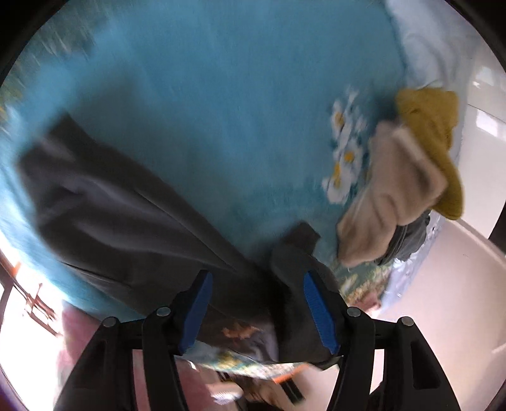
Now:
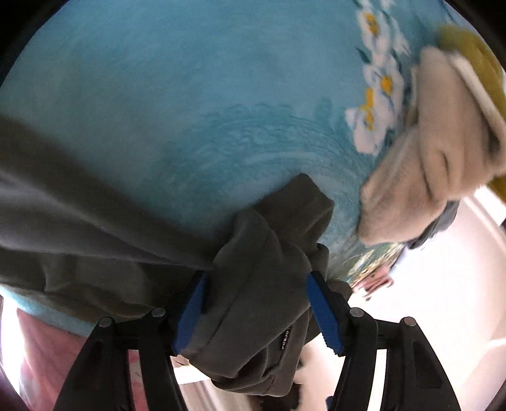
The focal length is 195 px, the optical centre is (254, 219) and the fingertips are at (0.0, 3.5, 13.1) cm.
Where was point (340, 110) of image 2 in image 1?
[318, 181]
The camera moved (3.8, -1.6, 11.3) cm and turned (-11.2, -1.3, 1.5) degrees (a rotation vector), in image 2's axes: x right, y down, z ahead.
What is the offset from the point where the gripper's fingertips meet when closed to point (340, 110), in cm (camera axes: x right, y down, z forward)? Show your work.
Match in image 1: (318, 181)
Lens distortion: too large to triangulate
Depth by eye ≈ 11.2 cm
Right of the camera ≈ 6.0 cm
Down from the camera ≈ -7.7 cm
Offset = (right, down, depth) − fingertips = (6.0, -7.7, 11.2) − (0.0, 3.5, 13.1) = (6.0, -11.2, -1.9) cm
Would closing now pinch that exact spot? no
